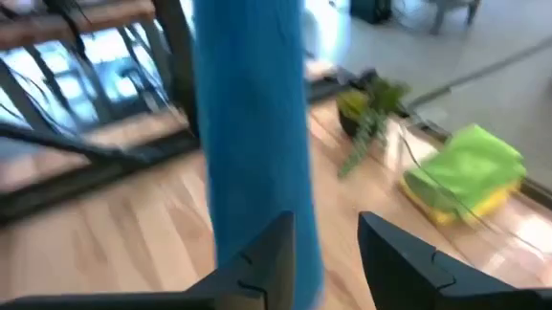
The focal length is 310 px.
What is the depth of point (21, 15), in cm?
118.8
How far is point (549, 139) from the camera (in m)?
1.985
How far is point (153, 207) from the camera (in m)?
0.507
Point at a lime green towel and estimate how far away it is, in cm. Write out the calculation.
Location: (474, 166)
Opposite edges: (426, 204), (505, 142)
Size in pixels = sqrt((505 - 426)**2 + (204 - 142)**2) = 100 px
True size ~ 15.2 cm
Distance = focal length * true size / size in pixels = 310 * 15.2 / 100 = 47.1 cm
